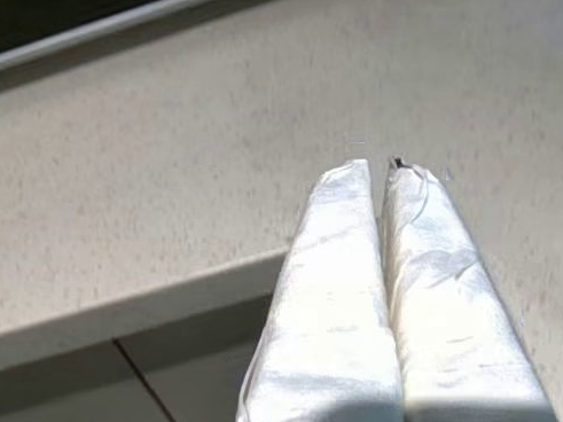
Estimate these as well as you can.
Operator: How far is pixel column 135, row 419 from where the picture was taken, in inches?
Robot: 21.4 in or so.
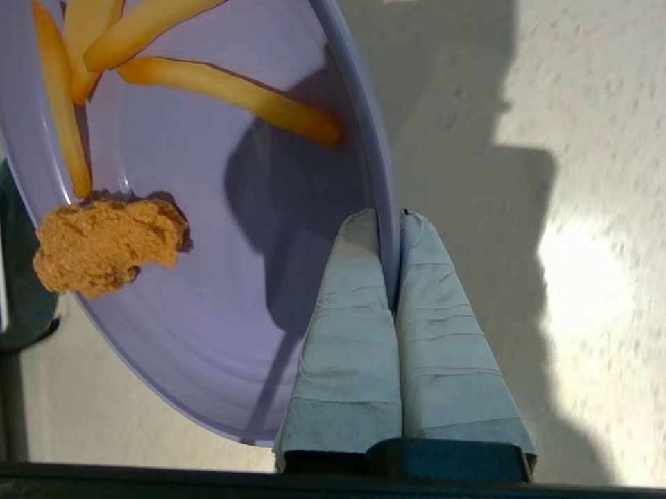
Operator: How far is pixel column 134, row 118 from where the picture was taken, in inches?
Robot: 7.7 in or so.
